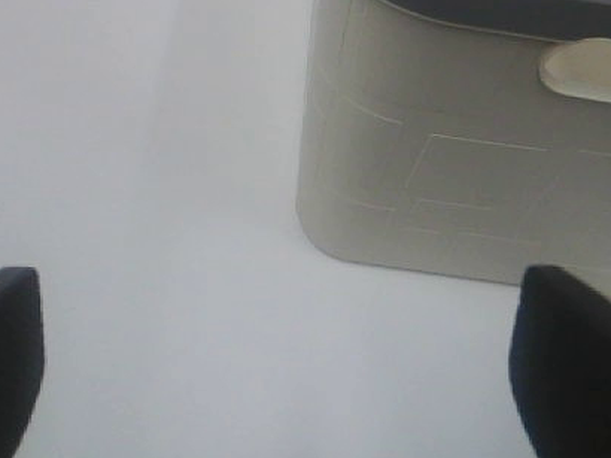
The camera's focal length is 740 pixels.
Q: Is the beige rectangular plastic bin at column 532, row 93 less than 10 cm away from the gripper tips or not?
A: no
